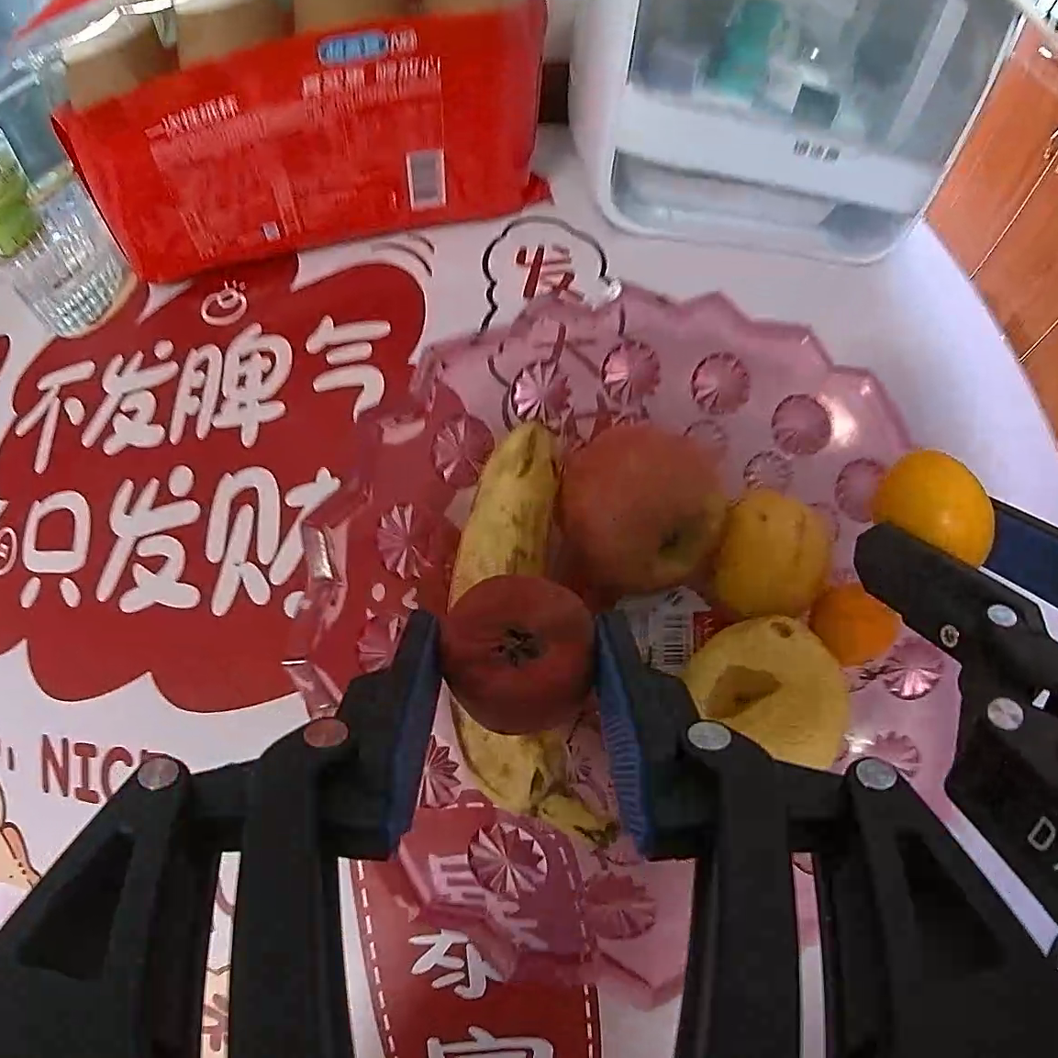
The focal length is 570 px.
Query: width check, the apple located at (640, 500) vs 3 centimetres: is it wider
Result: yes
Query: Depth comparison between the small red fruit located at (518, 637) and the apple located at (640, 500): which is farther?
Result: the apple
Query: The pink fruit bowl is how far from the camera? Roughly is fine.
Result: 15 centimetres
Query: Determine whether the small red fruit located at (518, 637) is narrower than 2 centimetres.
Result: no
